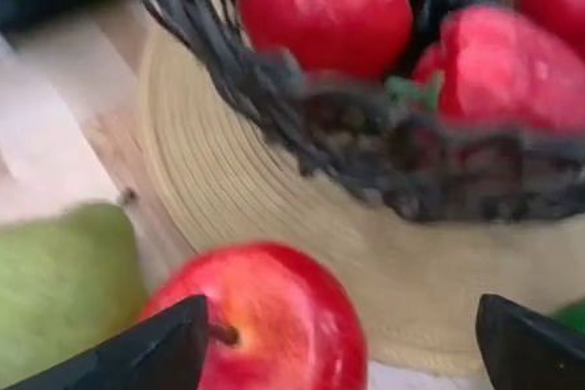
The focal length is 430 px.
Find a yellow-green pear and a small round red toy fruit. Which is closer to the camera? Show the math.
Yellow-green pear: at (28, 291), depth: about 13.2 cm
Small round red toy fruit: at (342, 35), depth: about 18.3 cm
Depths: 13.2 < 18.3
Answer: yellow-green pear
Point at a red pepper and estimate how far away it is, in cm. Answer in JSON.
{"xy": [518, 79], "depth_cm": 15.4}
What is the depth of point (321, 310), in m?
0.131
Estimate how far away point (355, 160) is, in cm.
12.6
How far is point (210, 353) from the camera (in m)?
0.125
